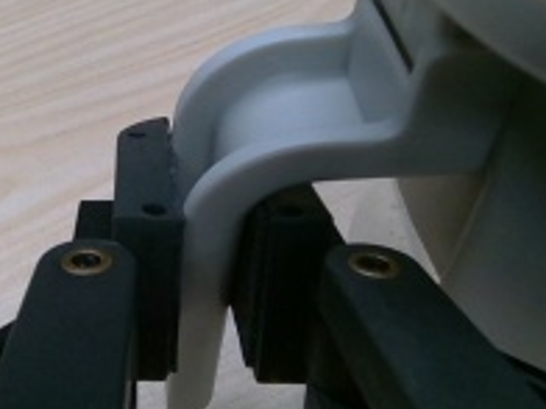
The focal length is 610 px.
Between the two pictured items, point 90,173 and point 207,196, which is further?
point 90,173

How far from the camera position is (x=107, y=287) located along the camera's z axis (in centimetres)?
7.1

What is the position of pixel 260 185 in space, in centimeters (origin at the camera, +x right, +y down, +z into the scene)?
(-0.2, -0.3, 8.8)

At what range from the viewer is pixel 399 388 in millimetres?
61

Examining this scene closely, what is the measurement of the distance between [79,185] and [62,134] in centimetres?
2.3

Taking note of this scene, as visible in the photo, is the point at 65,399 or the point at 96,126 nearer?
the point at 65,399

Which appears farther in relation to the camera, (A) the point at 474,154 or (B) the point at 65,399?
(A) the point at 474,154

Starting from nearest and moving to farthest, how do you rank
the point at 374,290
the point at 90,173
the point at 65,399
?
the point at 65,399 → the point at 374,290 → the point at 90,173

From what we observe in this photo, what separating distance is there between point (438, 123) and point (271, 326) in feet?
0.117

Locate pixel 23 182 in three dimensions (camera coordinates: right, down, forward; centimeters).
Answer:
(-7.7, -0.7, 17.7)

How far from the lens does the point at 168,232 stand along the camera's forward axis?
0.083 metres

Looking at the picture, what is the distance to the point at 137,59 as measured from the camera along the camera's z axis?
21.6 centimetres

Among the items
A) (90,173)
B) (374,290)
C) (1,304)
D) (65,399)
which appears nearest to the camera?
(65,399)

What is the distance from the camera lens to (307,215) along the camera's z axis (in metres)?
0.086

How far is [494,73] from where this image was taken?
7.9 centimetres

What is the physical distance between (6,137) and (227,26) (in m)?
0.094

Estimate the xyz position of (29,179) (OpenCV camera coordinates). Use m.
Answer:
(-0.075, -0.008, 0.178)

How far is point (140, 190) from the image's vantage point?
0.291 ft

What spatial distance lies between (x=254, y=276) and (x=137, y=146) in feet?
0.107

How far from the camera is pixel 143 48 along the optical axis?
0.723 feet

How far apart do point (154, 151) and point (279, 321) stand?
3.5 centimetres

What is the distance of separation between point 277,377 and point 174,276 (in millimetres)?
22

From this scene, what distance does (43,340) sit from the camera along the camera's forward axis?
0.061 m
